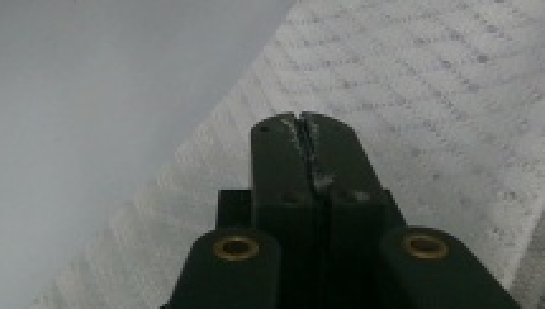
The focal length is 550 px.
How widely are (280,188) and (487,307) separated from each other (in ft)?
0.110

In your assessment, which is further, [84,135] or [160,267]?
[84,135]

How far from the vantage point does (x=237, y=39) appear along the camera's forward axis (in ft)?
0.526

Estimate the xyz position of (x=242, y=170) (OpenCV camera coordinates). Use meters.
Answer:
(-0.008, 0.004, 0.136)

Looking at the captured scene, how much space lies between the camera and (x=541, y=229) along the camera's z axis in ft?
0.382

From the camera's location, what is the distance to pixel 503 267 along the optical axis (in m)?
0.110

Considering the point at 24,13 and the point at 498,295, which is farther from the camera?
the point at 24,13

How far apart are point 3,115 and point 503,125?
0.489 ft

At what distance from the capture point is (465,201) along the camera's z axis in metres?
0.116

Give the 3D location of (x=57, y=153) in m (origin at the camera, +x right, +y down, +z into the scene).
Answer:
(-0.065, 0.000, 0.165)

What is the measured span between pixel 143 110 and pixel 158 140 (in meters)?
0.012

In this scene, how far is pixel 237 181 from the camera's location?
13.5 centimetres

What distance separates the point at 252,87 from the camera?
153 millimetres

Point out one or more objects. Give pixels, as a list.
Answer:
- mesh (465, 31)

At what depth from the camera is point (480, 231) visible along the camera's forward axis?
0.113 metres

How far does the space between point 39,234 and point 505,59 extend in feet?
0.437

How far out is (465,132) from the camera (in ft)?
0.430

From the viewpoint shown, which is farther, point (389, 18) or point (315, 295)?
point (389, 18)
